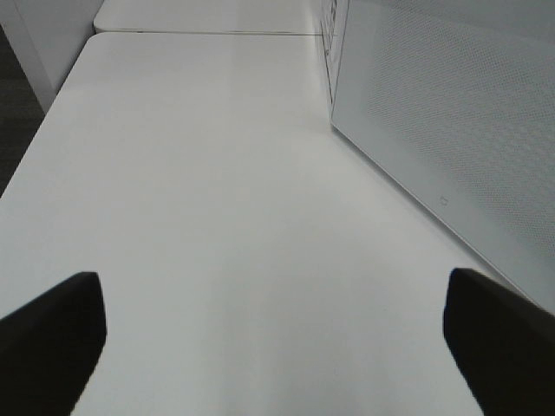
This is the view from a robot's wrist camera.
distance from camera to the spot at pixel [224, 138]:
0.521 m
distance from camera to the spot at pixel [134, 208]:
0.445 m
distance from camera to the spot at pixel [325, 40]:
0.627 m
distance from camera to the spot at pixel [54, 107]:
0.555 m
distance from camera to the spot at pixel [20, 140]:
1.487 m
